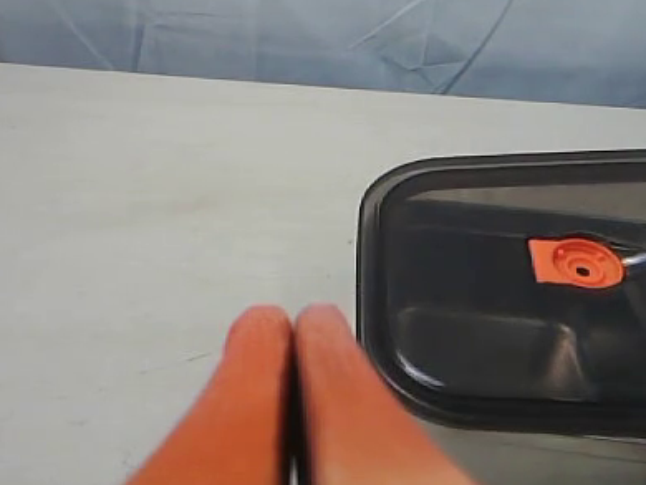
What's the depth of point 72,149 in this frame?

553 mm

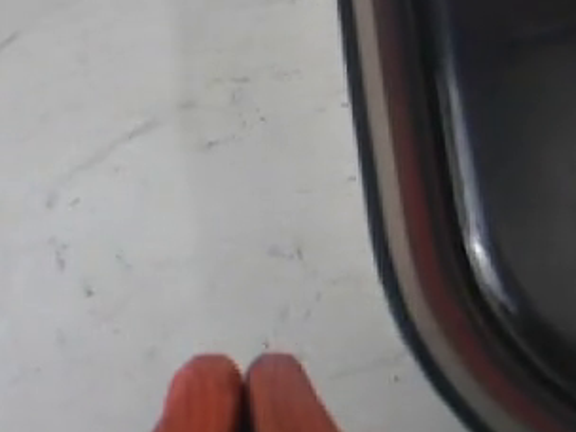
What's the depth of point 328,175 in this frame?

195 mm

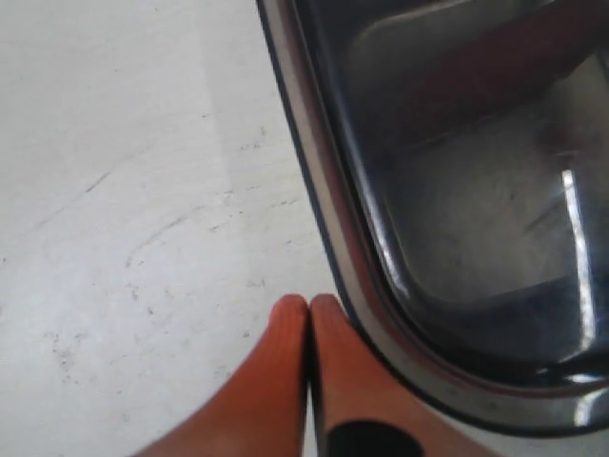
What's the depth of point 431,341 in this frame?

168 mm

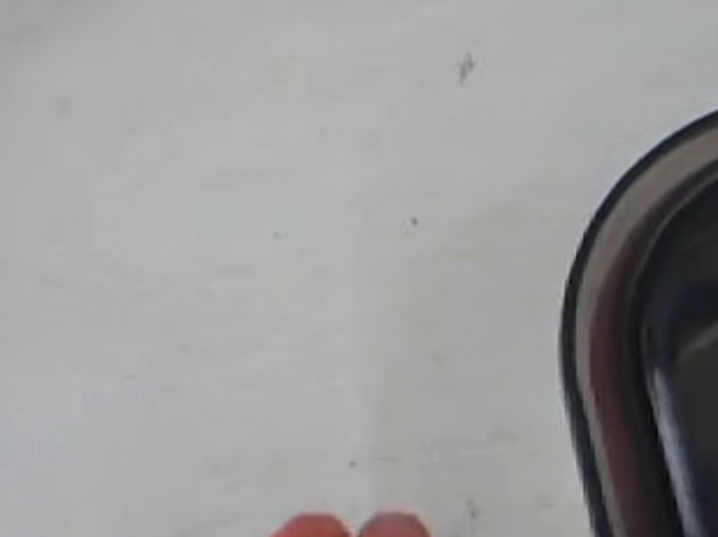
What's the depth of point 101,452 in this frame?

235 mm

